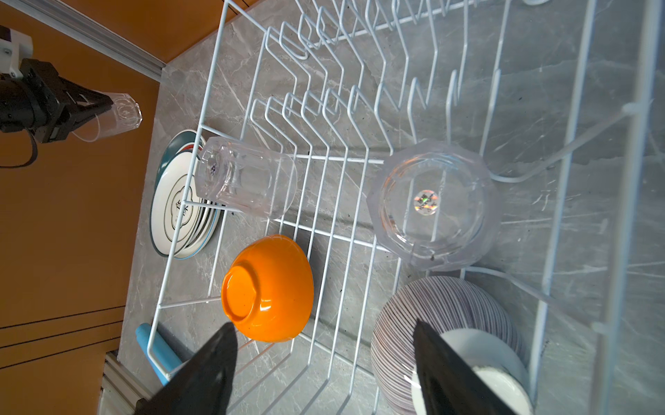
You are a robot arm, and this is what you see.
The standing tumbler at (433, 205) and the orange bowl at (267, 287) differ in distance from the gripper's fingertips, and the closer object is the standing tumbler.
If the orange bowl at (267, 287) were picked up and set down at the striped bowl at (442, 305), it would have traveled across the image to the right.
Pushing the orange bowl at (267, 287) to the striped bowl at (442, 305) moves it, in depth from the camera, closer
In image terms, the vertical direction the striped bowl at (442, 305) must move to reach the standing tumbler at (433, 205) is up.
